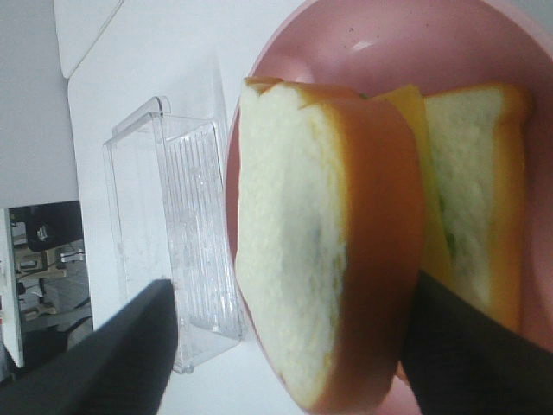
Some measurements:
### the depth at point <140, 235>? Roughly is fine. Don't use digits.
four hundred twenty-seven millimetres

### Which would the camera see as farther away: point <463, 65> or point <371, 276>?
point <463, 65>

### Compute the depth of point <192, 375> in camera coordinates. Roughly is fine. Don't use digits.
four hundred six millimetres

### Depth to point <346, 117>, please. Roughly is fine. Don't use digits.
ninety-eight millimetres

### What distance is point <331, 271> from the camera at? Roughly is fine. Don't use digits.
ninety-seven millimetres

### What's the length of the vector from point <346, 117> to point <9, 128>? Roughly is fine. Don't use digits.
seven hundred sixty-five millimetres

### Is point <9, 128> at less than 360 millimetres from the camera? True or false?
false

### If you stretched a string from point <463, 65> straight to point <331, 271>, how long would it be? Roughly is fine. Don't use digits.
one hundred eight millimetres

